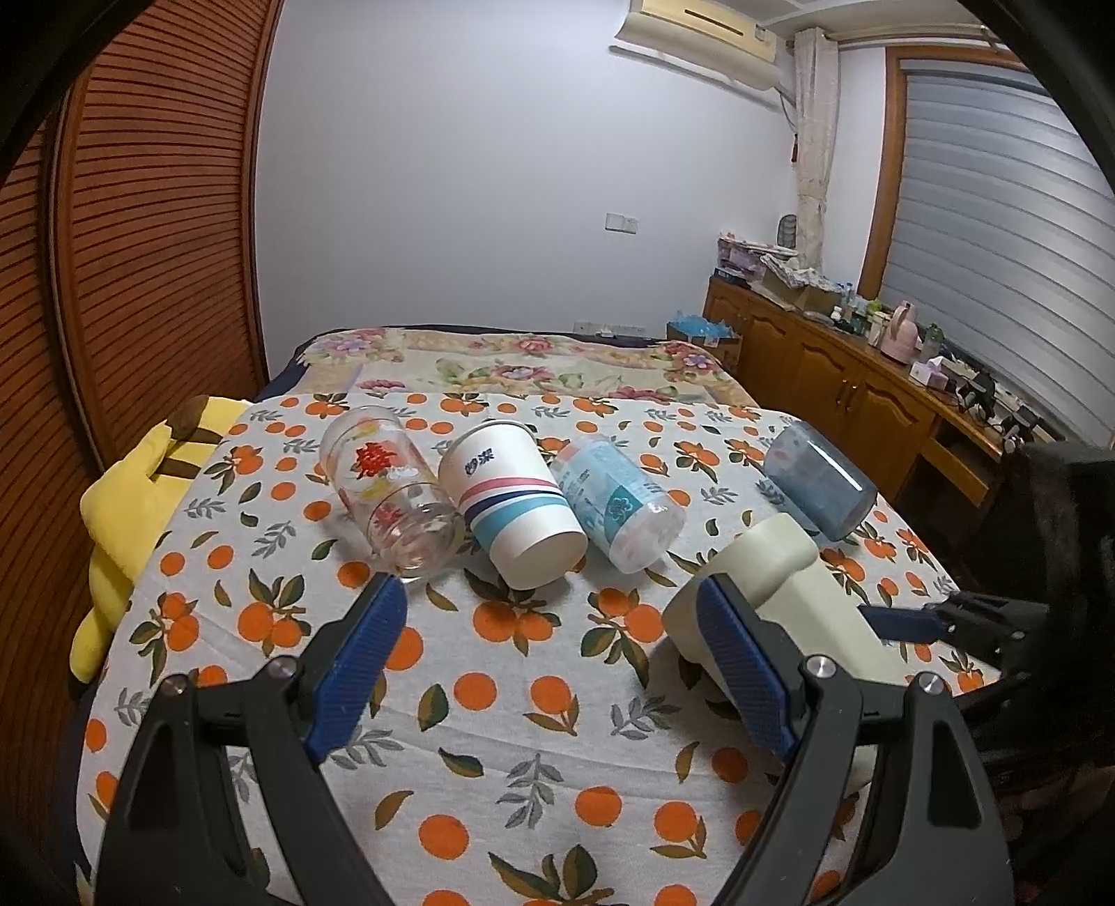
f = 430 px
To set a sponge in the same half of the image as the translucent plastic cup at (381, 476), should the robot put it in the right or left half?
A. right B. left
B
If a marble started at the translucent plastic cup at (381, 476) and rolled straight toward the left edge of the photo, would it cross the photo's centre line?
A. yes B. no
B
